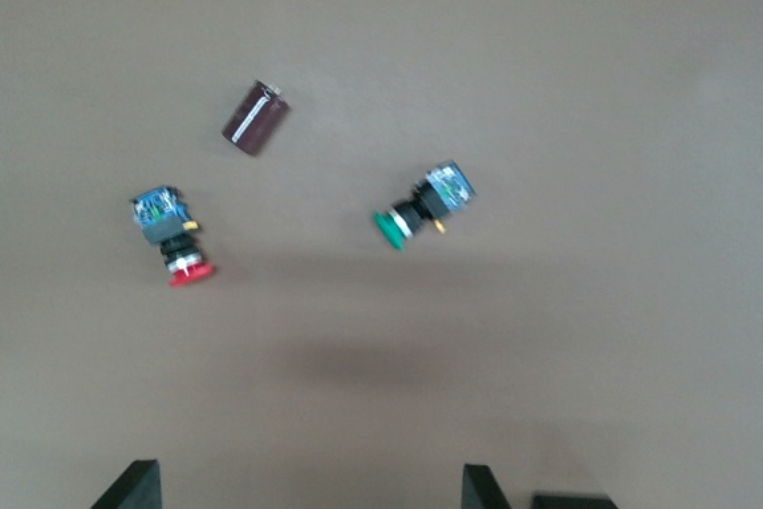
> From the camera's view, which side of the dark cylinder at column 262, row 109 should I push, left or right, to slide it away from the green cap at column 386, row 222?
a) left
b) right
b)
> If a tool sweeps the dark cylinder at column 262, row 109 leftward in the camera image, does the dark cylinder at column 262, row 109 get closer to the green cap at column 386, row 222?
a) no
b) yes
a)
